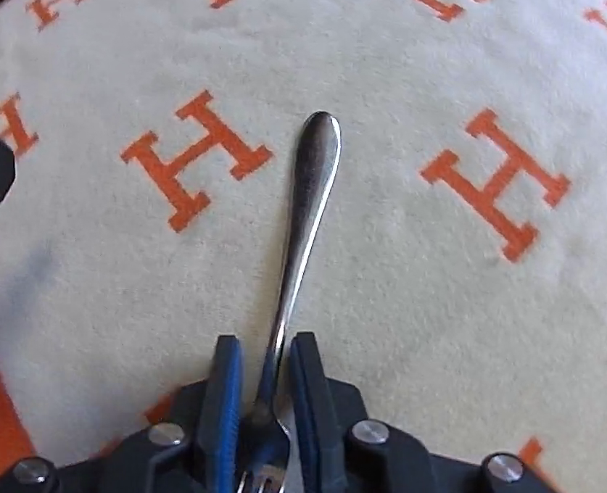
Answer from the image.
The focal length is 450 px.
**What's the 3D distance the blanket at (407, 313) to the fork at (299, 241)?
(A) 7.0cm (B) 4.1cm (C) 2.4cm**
B

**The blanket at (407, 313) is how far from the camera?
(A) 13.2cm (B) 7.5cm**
A

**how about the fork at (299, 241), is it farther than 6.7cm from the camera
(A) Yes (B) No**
A

